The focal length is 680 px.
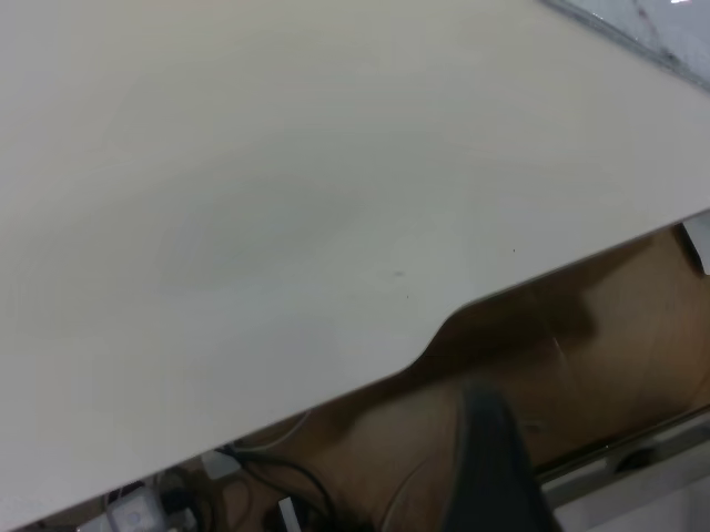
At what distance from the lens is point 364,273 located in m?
0.448

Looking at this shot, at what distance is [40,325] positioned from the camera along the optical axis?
0.440 metres

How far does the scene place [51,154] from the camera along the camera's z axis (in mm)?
468

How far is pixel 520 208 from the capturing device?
45.9 cm

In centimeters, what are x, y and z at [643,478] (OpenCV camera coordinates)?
(43.9, 32.0, 107.2)

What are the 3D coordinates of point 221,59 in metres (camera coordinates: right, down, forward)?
(-0.100, -0.153, 0.487)

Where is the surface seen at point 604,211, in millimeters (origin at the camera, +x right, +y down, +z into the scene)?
(161, -42, 455)

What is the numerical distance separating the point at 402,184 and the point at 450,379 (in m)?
0.869

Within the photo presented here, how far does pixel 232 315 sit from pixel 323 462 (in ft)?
2.860

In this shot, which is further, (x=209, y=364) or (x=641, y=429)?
(x=641, y=429)

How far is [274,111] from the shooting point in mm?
477

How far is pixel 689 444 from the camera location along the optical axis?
1143mm

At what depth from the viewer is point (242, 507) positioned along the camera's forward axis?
4.058 ft

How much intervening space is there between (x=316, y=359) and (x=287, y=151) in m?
0.146

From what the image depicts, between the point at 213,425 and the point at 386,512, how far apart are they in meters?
0.888

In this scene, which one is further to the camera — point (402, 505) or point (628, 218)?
point (402, 505)

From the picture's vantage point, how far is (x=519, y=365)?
50.52 inches

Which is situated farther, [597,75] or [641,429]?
[641,429]

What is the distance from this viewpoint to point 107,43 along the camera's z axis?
488mm

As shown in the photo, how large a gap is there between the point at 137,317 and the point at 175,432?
0.258 feet

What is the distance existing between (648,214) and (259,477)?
97.2cm
